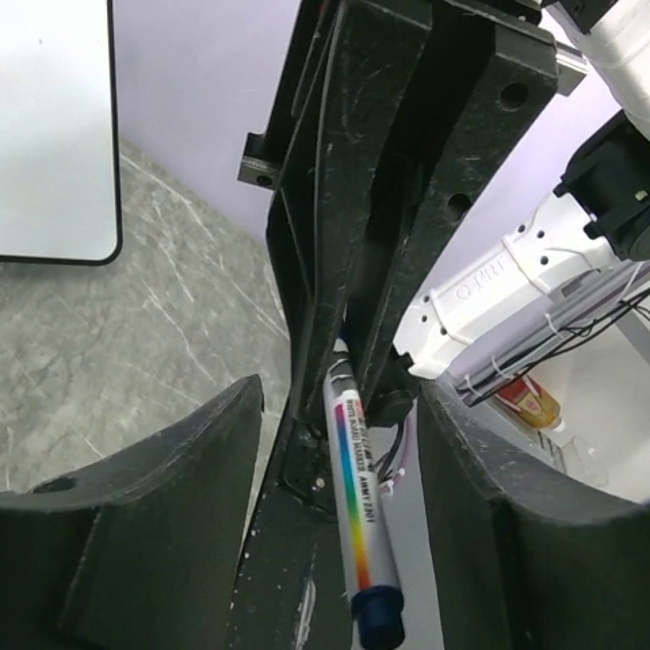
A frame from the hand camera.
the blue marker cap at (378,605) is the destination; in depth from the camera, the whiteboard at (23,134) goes closer
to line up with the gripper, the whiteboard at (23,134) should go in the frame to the right.
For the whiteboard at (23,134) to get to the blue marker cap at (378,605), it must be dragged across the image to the right.
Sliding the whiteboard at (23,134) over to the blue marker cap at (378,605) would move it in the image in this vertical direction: down.
